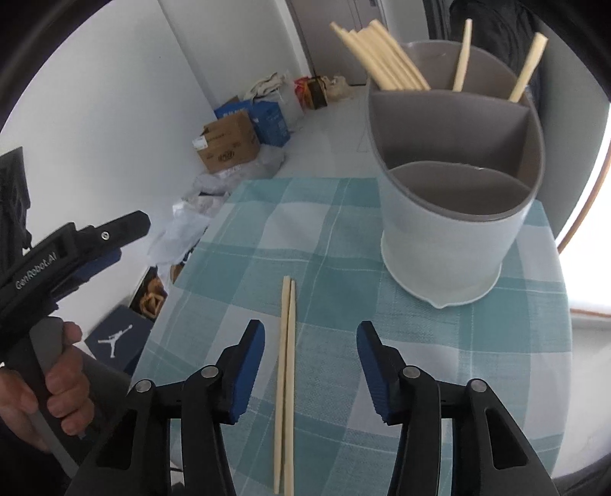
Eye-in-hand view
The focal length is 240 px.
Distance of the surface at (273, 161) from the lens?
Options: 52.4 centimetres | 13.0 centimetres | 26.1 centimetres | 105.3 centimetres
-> 105.3 centimetres
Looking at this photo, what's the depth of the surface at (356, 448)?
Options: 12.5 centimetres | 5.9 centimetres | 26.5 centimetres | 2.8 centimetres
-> 12.5 centimetres
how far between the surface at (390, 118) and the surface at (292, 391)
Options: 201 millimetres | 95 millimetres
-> 201 millimetres
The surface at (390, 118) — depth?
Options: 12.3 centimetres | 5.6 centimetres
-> 12.3 centimetres
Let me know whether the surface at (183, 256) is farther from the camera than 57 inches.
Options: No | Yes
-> No
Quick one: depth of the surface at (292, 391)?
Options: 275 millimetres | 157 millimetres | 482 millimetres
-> 157 millimetres
